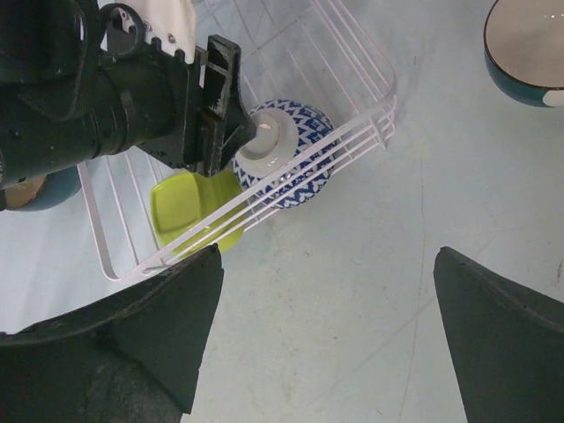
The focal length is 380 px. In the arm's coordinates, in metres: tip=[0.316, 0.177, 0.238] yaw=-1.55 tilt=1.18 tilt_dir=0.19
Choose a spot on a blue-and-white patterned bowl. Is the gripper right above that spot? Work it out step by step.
Blue-and-white patterned bowl: pixel (293, 123)
Spot straight below the gripper: (418, 286)
Error right in the picture ~ -0.095 m
Error up in the picture ~ 0.147 m
Picture right, in the arm's axes = (cos(yaw), sin(yaw)) = (cos(-1.55), sin(-1.55)) = (0.021, -1.000)
Picture up, in the arm's axes = (-sin(yaw), cos(yaw)) = (1.000, 0.021)
Move = error right * picture right + error up * picture up = -0.095 * (0.021, -1.000) + 0.147 * (1.000, 0.021) = (0.145, 0.098) m
Target = tip + move = (0.316, 0.177) + (0.145, 0.098) = (0.461, 0.275) m
Length of the move = sqrt(0.145**2 + 0.098**2) = 0.175 m
Lined up (within 0.02 m)? 0.175 >= 0.02, so no
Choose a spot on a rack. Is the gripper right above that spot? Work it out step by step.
Rack: pixel (315, 63)
Spot straight below the gripper: (418, 286)
Error right in the picture ~ -0.103 m
Error up in the picture ~ 0.258 m
Picture right, in the arm's axes = (cos(yaw), sin(yaw)) = (cos(-1.55), sin(-1.55)) = (0.021, -1.000)
Picture up, in the arm's axes = (-sin(yaw), cos(yaw)) = (1.000, 0.021)
Move = error right * picture right + error up * picture up = -0.103 * (0.021, -1.000) + 0.258 * (1.000, 0.021) = (0.256, 0.108) m
Target = tip + move = (0.316, 0.177) + (0.256, 0.108) = (0.572, 0.285) m
Length of the move = sqrt(0.256**2 + 0.108**2) = 0.278 m
Lined up (within 0.02 m)? 0.278 >= 0.02, so no
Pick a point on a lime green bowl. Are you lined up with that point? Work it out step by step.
Lime green bowl: pixel (189, 196)
Spot straight below the gripper: (418, 286)
Error right in the picture ~ -0.207 m
Error up in the picture ~ 0.088 m
Picture right, in the arm's axes = (cos(yaw), sin(yaw)) = (cos(-1.55), sin(-1.55)) = (0.021, -1.000)
Picture up, in the arm's axes = (-sin(yaw), cos(yaw)) = (1.000, 0.021)
Move = error right * picture right + error up * picture up = -0.207 * (0.021, -1.000) + 0.088 * (1.000, 0.021) = (0.084, 0.209) m
Target = tip + move = (0.316, 0.177) + (0.084, 0.209) = (0.400, 0.386) m
Length of the move = sqrt(0.084**2 + 0.209**2) = 0.225 m
Lined up (within 0.02 m)? 0.225 >= 0.02, so no
